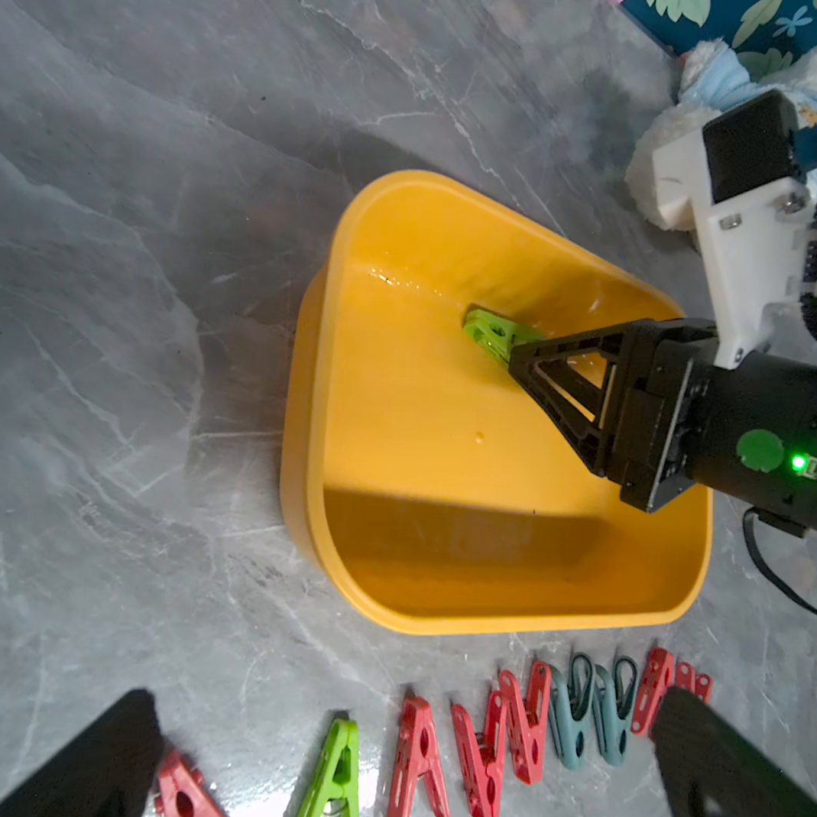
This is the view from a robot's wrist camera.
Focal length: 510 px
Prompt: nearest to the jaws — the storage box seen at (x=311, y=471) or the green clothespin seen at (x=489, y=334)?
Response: The nearer one: the storage box.

